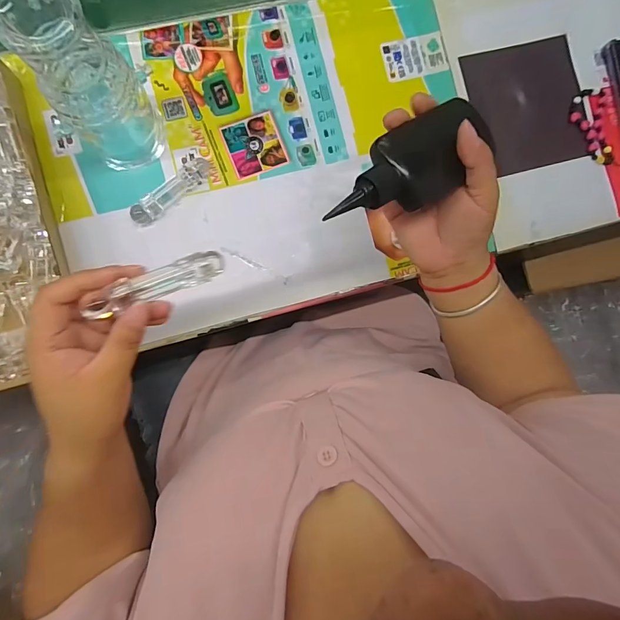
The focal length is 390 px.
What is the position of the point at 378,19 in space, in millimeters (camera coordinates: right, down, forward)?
(78, -330, 445)

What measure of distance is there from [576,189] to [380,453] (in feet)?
1.38

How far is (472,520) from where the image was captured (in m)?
0.22

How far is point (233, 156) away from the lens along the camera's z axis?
0.43 metres

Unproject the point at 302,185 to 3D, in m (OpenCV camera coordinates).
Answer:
(-0.009, -0.139, 0.438)

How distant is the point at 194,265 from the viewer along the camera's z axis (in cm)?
27.8

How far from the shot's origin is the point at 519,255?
57.3 cm

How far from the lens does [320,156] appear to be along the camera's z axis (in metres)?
0.44

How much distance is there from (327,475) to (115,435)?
157 mm

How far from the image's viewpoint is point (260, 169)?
1.426 feet

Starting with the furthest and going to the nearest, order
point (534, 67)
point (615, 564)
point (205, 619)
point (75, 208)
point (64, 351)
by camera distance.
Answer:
point (534, 67) → point (75, 208) → point (64, 351) → point (205, 619) → point (615, 564)

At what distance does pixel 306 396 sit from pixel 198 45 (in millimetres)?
390

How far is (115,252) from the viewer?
1.358ft

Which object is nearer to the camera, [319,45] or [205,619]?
[205,619]

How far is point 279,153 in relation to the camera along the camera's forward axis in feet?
1.43

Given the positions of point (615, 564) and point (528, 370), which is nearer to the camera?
point (615, 564)

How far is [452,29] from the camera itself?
18.03 inches

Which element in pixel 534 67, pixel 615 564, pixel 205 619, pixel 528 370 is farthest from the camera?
pixel 534 67

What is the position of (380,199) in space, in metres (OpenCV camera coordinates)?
(0.047, -0.073, 0.260)

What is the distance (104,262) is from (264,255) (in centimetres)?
16.8

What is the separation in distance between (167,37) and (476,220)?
1.251ft

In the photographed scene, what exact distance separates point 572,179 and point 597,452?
13.76 inches

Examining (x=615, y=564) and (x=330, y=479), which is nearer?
(x=615, y=564)
